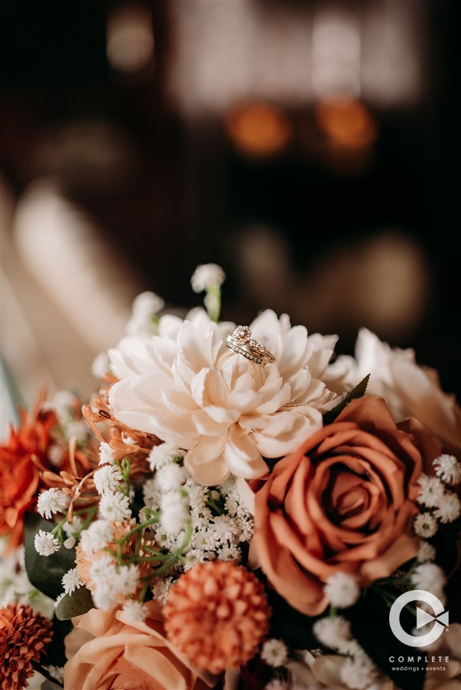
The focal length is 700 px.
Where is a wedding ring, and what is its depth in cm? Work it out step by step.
Location: (248, 346)
Edge pixels: (228, 335), (271, 361)
Size in the image = √((271 - 228)² + (361 - 335)²) = 50 px
True size ≈ 2.1 cm
Depth = focal length · true size / size in the image = 700 · 2.1 / 50 = 29.4 cm
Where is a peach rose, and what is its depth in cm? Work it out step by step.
Location: (341, 504)
Edge pixels: (277, 590), (408, 421)
Size in the image = √((408 - 277)² + (590 - 421)²) = 214 px
True size ≈ 8.0 cm
Depth = focal length · true size / size in the image = 700 · 8.0 / 214 = 26.2 cm
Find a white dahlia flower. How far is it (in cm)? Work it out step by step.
Location: (222, 392)
Edge pixels: (112, 388), (336, 397)
Size in the image = √((336 - 112)² + (397 - 388)²) = 224 px
True size ≈ 9.0 cm
Depth = focal length · true size / size in the image = 700 · 9.0 / 224 = 28.1 cm
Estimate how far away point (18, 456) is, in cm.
33.3
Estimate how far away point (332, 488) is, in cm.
26.6
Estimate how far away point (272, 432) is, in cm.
27.3
